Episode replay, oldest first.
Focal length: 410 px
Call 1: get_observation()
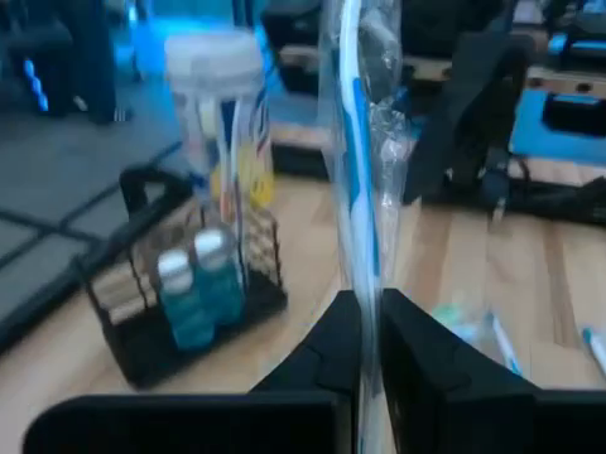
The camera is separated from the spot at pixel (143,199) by 600 millimetres.
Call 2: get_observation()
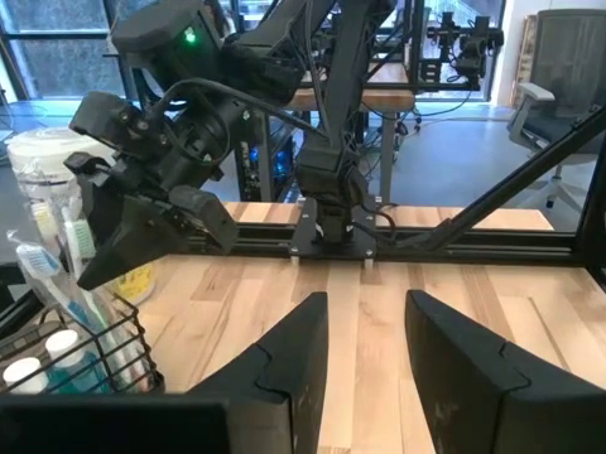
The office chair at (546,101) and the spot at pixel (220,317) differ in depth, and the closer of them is the spot at pixel (220,317).
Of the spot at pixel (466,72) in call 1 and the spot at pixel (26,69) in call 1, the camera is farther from the spot at pixel (26,69) in call 1.
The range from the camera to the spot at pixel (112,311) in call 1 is 413 millimetres.
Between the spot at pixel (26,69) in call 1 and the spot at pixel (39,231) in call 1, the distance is 1598 millimetres.
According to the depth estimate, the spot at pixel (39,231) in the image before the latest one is 1985 millimetres from the camera.
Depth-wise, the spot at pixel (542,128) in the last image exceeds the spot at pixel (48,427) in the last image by 2072 millimetres.
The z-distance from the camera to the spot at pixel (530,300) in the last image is 494 millimetres.
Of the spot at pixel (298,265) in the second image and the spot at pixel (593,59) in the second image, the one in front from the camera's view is the spot at pixel (298,265) in the second image.
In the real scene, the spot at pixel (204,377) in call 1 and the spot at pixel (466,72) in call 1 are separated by 307 millimetres, point to point.
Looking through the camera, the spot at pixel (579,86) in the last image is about 2268 millimetres away.
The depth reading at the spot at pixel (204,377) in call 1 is 351 millimetres.
